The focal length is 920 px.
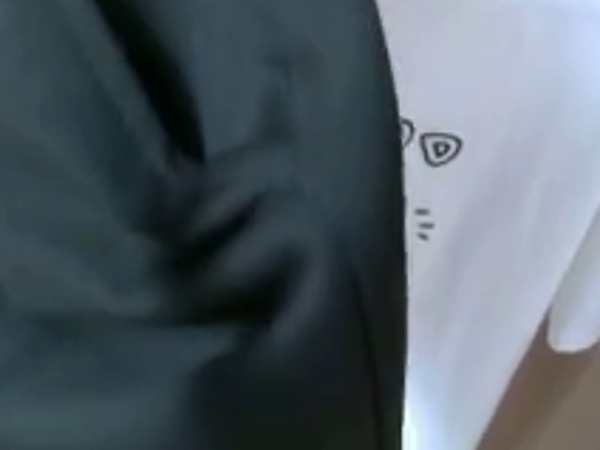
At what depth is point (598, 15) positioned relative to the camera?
65.4 centimetres

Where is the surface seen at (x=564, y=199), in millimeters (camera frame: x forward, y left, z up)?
(754, -214, 22)

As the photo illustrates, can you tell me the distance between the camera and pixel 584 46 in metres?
0.669

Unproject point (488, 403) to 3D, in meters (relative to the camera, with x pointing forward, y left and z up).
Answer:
(0.929, -0.186, -0.177)

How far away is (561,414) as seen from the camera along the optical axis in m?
0.935

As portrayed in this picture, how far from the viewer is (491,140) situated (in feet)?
2.414

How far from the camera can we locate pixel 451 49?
671 mm

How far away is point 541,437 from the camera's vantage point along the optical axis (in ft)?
3.182

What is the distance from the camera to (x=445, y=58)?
0.677 meters

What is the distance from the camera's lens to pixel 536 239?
0.786 metres

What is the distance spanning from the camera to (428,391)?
0.925 m

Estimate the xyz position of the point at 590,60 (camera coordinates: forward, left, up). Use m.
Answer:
(0.677, -0.212, 0.121)
